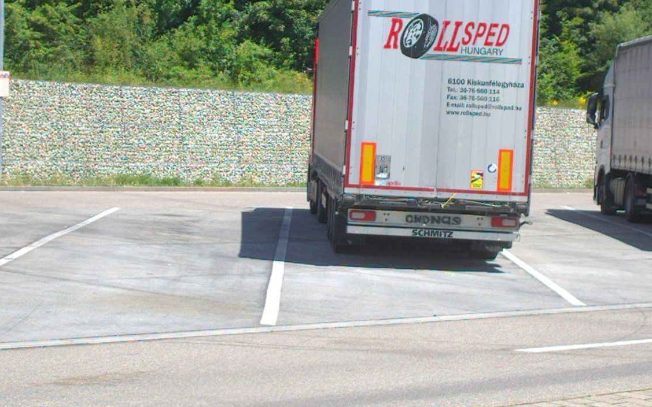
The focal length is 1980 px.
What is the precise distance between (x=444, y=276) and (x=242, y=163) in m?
27.9

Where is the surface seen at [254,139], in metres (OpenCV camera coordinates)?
(-1.97, -1.76, 54.51)

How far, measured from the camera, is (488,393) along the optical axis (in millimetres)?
13139

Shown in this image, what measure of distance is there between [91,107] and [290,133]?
694 centimetres

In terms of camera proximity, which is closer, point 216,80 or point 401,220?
point 401,220

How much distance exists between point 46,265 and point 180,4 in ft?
107

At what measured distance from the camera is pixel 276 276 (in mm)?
24516

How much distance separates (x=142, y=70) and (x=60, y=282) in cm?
3175

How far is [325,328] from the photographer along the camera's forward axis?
18.9 m

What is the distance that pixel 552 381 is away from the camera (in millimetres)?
13932

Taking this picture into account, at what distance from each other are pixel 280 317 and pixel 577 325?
9.58 feet

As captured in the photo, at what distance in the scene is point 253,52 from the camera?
58264mm

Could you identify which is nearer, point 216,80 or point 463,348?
point 463,348

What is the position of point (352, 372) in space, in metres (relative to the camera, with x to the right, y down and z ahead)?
(0.19, 1.24, 14.66)

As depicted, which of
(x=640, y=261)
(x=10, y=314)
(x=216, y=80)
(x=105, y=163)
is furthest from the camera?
(x=216, y=80)

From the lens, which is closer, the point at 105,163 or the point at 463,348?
the point at 463,348

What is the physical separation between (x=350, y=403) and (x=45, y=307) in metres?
7.76

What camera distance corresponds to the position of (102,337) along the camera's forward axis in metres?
17.4

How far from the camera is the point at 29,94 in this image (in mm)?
49204

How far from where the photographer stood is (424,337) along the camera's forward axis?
1784 centimetres

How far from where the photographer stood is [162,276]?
78.0ft

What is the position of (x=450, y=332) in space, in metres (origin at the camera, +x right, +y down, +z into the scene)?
(1.17, 1.20, 18.67)

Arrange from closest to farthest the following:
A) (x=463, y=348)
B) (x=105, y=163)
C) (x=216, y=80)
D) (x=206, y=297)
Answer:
(x=463, y=348), (x=206, y=297), (x=105, y=163), (x=216, y=80)
